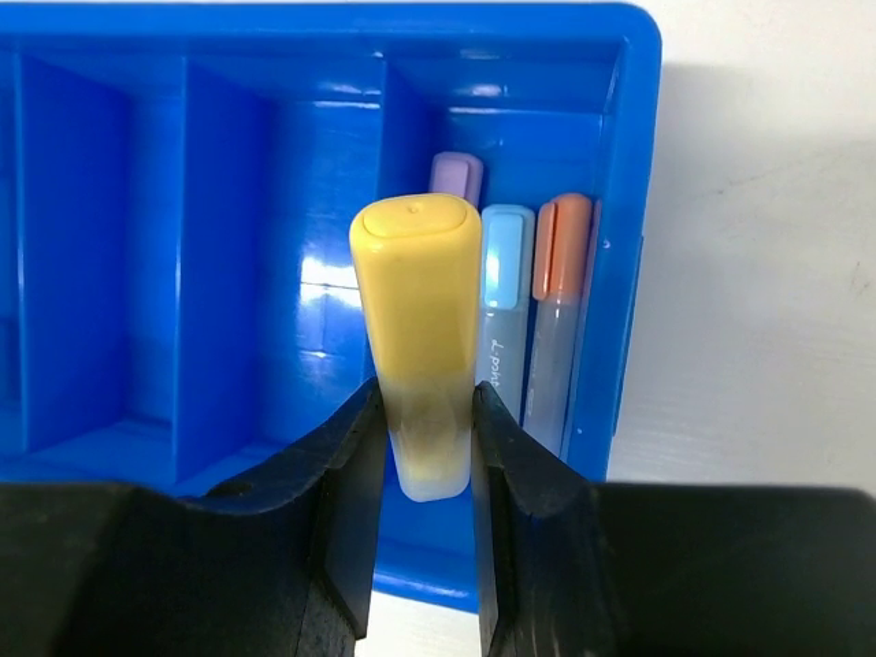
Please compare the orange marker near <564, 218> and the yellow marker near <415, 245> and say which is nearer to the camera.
The yellow marker.

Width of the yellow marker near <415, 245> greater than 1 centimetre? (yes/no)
Yes.

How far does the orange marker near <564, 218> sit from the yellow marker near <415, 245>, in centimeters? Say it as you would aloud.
Thirteen centimetres.

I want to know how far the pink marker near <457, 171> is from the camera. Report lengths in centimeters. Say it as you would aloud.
Twenty-three centimetres.

